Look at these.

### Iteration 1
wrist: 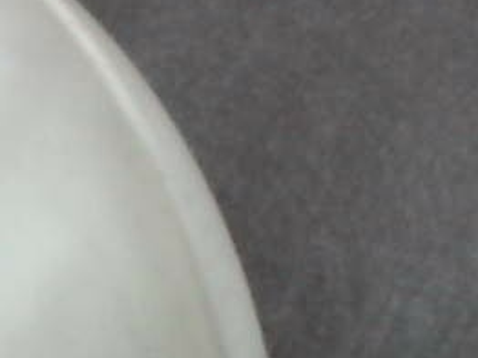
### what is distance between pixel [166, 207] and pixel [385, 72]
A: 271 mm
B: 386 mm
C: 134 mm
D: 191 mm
C: 134 mm

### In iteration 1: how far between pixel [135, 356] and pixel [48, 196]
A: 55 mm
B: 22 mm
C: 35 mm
C: 35 mm


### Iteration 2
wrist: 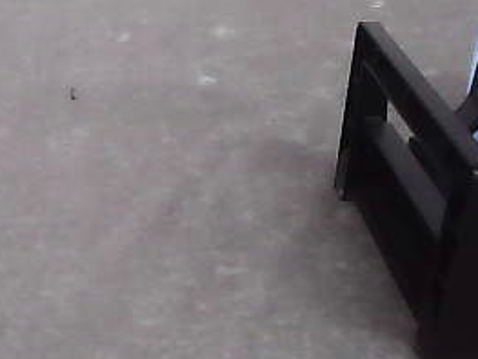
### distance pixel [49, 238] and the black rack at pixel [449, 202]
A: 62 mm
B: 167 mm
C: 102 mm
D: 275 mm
B: 167 mm

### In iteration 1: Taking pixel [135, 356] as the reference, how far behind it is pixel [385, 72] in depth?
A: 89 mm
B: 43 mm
A: 89 mm

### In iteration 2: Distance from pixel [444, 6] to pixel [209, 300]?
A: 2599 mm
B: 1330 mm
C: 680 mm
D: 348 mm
D: 348 mm

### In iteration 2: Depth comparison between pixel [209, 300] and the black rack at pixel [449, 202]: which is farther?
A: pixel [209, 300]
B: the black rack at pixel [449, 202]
A: pixel [209, 300]

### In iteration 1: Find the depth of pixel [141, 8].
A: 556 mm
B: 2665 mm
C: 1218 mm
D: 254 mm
D: 254 mm

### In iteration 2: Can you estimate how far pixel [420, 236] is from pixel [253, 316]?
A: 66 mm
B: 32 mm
A: 66 mm

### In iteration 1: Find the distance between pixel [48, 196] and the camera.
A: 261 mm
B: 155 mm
B: 155 mm

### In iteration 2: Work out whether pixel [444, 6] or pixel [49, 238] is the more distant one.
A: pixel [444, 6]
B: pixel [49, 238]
A: pixel [444, 6]

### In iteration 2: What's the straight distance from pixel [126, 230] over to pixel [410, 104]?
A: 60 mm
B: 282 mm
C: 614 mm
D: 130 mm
D: 130 mm

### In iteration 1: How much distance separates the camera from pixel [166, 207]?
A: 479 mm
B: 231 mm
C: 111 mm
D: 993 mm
C: 111 mm

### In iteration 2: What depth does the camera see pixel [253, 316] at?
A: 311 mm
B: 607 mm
A: 311 mm

